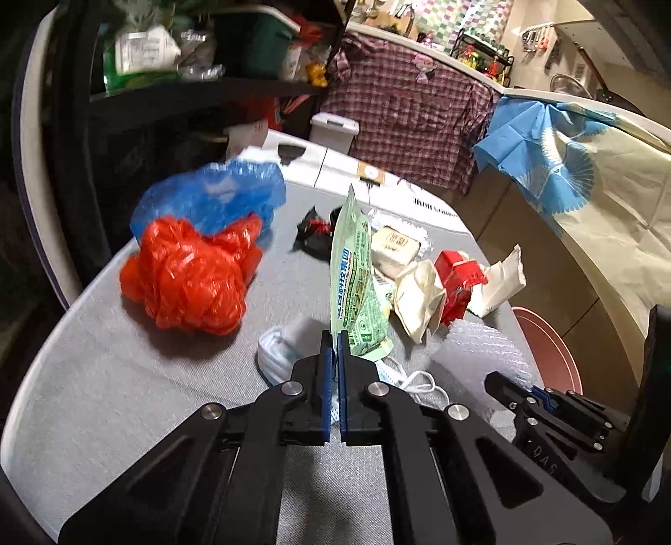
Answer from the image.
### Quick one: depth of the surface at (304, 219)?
Approximately 266 millimetres.

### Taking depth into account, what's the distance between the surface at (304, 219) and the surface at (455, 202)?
Approximately 1222 millimetres.

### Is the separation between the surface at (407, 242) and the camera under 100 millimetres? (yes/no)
No.

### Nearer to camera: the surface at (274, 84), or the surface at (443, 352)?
The surface at (443, 352).

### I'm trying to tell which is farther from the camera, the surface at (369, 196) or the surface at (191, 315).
The surface at (369, 196).

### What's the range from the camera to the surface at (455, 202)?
Approximately 1236 millimetres.

